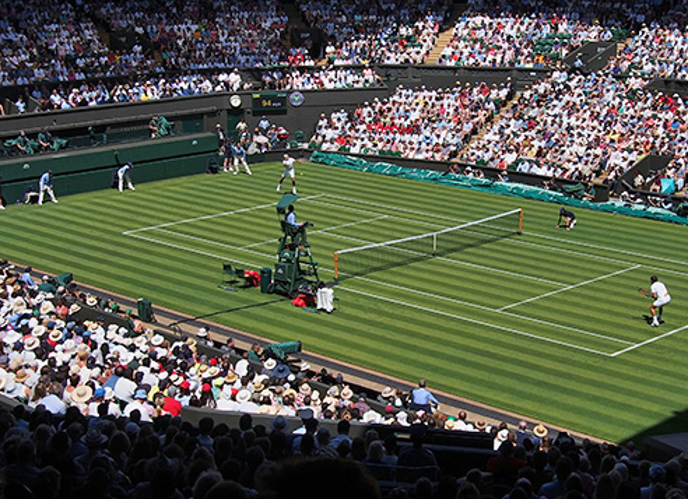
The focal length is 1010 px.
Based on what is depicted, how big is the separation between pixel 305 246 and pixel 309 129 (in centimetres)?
2731

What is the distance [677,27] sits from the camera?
5517 cm

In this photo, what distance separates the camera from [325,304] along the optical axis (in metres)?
28.6

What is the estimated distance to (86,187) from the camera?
4609 cm

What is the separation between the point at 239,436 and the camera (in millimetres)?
11322

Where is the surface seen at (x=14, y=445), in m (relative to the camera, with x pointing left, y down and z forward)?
(3.13, 1.86, 9.54)

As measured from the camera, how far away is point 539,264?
33.9m

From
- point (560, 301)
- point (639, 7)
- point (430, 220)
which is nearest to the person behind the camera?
point (560, 301)

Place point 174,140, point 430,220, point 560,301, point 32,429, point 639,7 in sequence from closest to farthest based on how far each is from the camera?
point 32,429, point 560,301, point 430,220, point 174,140, point 639,7

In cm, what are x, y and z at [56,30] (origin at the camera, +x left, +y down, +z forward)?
(1550, -1184, 5417)

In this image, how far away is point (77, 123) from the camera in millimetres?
49384

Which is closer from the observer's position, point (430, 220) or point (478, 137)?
point (430, 220)

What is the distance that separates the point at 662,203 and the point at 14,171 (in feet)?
90.4

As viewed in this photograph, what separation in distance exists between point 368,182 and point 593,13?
20744 mm

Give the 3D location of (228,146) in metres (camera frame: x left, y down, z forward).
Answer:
(5.83, -5.23, 50.85)

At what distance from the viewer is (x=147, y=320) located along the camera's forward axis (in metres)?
26.9

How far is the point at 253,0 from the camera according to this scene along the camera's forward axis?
64057mm

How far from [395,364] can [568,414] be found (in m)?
4.75

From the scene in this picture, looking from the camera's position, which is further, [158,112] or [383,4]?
[383,4]

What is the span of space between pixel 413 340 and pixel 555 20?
38304mm

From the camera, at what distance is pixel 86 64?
52.7 metres

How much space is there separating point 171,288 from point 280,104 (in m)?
26.3
